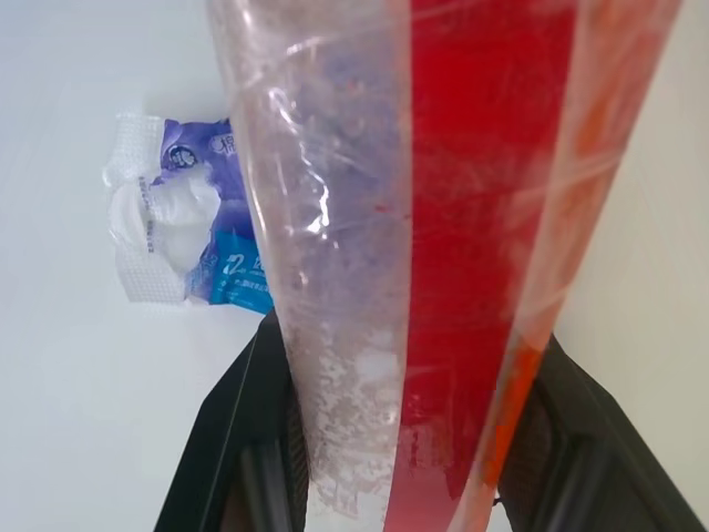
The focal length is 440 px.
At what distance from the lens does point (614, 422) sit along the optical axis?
0.065 meters

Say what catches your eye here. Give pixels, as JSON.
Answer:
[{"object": "bottle", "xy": [431, 245]}]

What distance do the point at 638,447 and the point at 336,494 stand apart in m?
0.049

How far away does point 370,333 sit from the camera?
6.1 centimetres

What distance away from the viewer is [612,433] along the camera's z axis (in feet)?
0.207

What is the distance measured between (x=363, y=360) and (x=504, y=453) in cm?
3.0

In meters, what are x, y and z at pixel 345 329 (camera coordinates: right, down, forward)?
(-0.002, 0.008, 0.061)

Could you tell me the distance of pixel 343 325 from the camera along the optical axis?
61 mm

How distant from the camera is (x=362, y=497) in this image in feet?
0.240

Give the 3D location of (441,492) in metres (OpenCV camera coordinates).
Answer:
(0.014, 0.036, 0.071)

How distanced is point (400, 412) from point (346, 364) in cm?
1.1

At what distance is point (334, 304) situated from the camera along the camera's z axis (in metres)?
0.061

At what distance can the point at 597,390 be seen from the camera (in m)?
0.068

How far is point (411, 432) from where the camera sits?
65mm
